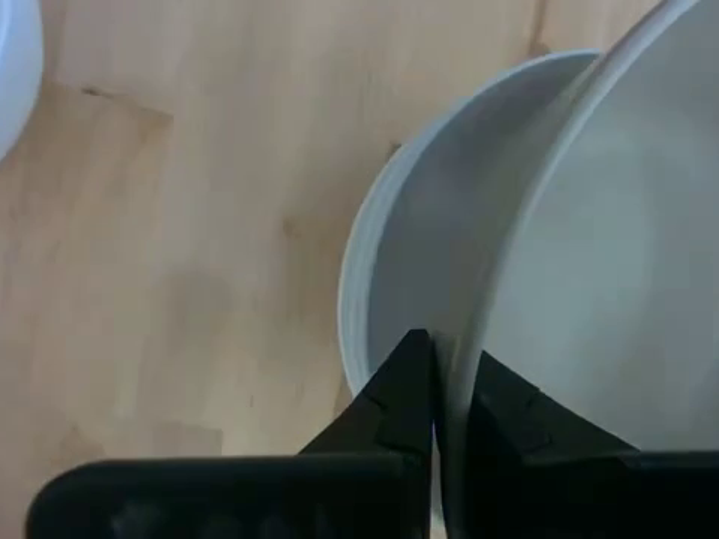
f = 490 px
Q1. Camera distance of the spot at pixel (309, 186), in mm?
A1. It's roughly 207 millimeters from the lens.

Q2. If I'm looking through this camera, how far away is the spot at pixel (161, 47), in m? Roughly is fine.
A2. Roughly 0.19 meters.

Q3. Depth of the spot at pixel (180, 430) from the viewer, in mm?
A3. 204 millimeters, roughly.

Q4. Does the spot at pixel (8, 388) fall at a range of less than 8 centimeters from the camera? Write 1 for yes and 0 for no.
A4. 0

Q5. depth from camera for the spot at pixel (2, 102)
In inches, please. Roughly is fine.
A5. I'd estimate 6 inches.

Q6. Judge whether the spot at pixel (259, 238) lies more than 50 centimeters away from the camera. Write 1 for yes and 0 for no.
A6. 0

